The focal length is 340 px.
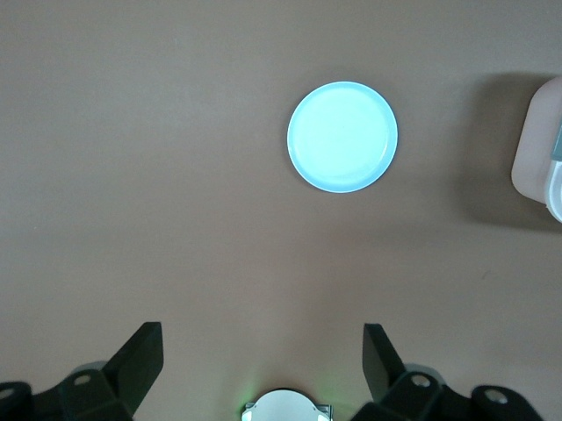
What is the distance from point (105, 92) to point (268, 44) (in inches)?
11.81

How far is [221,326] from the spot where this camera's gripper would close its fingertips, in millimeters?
569

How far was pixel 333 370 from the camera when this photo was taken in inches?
27.68

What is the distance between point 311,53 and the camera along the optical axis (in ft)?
1.846

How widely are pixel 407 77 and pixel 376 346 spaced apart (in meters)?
0.542

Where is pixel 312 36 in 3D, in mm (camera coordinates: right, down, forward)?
(47, -293, 557)

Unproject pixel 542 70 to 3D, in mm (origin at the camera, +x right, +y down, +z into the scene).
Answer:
(418, -233, 546)

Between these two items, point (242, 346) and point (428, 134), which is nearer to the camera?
point (428, 134)

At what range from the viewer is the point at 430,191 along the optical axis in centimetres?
60.4

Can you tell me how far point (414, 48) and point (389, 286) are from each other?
0.421 m

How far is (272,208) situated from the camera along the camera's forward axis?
0.630 m

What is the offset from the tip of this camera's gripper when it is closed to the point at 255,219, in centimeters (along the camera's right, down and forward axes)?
(-4.1, -5.2, 47.2)

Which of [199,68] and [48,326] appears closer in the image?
[199,68]

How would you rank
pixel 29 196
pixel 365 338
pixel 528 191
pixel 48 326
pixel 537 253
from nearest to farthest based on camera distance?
pixel 365 338 → pixel 528 191 → pixel 537 253 → pixel 29 196 → pixel 48 326

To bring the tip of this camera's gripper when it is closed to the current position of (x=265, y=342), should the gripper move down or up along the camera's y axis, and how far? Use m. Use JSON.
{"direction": "down", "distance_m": 0.201}

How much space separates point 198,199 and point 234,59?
255 millimetres

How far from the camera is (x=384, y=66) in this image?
0.560 m

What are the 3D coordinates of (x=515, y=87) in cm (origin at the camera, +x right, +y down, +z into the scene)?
(38.2, -20.9, 55.5)

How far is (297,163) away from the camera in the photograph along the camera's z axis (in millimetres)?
593

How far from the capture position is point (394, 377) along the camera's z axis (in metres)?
0.114

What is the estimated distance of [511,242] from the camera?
615mm

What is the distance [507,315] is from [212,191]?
610mm

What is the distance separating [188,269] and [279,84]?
38.8 cm

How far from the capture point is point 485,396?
97mm

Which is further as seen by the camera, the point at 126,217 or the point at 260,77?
the point at 126,217

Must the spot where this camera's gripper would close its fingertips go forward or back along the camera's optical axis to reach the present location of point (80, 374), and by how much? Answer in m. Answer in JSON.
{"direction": "back", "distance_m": 0.058}

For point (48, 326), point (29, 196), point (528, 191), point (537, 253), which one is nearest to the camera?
point (528, 191)
